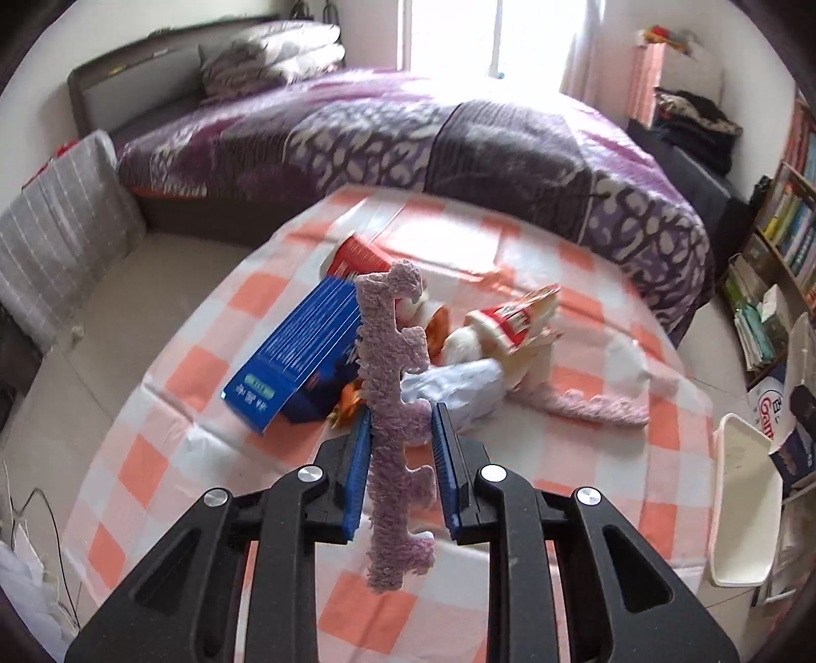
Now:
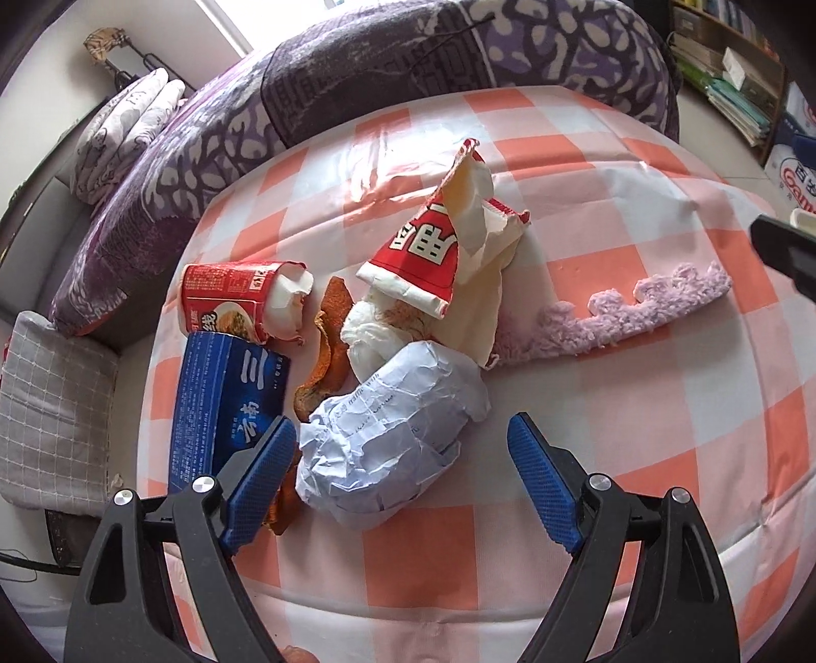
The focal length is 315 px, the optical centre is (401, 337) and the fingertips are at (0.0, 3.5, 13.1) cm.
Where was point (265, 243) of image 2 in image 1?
[399, 253]
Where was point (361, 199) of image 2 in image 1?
[475, 272]
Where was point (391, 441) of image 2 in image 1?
[468, 394]
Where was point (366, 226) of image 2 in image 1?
[470, 289]
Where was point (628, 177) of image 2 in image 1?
[620, 344]
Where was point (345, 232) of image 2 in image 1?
[457, 285]
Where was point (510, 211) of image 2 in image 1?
[550, 328]
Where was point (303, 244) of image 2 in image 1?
[428, 273]
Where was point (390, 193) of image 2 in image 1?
[493, 280]
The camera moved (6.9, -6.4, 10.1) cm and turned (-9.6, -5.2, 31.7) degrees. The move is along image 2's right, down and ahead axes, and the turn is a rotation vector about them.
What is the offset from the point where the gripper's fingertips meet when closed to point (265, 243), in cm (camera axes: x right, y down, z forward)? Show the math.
In image 1: (399, 253)
Lens distortion: too large to triangulate
Depth: about 22.2 cm
Right of the camera: about -10.6 cm
Down from the camera: about -7.4 cm
From the fingertips = (right, down, depth) - fingertips = (-10.6, -7.4, 22.2) - (0.0, 3.5, 13.1) = (-10.6, -10.9, 9.1) cm
Between the fingers? no
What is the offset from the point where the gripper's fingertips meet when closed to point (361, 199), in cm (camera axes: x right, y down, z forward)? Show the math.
In image 1: (475, 272)
Lens distortion: small
Corrected for the turn = (475, 272) rotated by (9.6, 5.2, -31.7) degrees = (445, 175)
Disparity in x = 445 - 361 = 84 px
Pixels from centre = 445 - 401 = 44 px
Depth = (focal length * move right - pixels from centre * move ahead) / disparity = (315 * 6.9 - 44 * 10.1) / 84 = (2173.5 - 444.4) / 84 = 1729.1 / 84 = 20.6 cm
Right of the camera: about -2.9 cm
Down from the camera: about -9.8 cm
From the fingertips = (right, down, depth) - fingertips = (-2.9, -9.8, 20.6) - (0.0, 3.5, 13.1) = (-2.9, -13.3, 7.5) cm
Between the fingers? no
